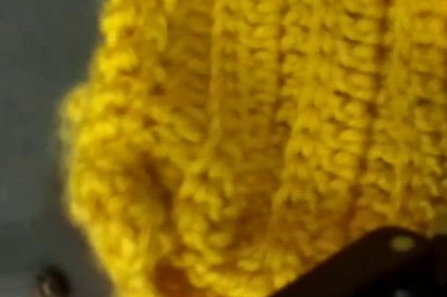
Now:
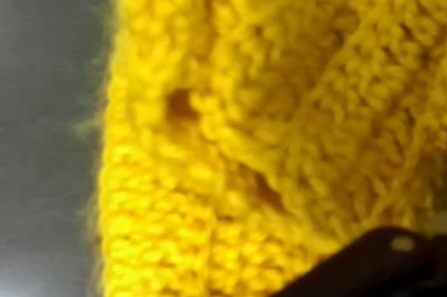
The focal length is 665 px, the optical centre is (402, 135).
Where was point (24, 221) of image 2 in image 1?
out of view
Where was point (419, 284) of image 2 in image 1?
on the gripper
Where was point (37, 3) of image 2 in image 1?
out of view
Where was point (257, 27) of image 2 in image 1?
moved
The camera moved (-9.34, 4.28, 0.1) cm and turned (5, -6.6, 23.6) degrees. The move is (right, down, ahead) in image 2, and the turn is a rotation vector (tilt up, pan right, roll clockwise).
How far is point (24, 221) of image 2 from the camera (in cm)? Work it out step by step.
Same point in image 1: out of view, so can't triangulate
Depth by eye ≈ 19.1 cm
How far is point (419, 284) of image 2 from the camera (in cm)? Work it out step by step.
Same point in image 1: it moves with the camera, so can't triangulate
Depth by eye ≈ 11.5 cm
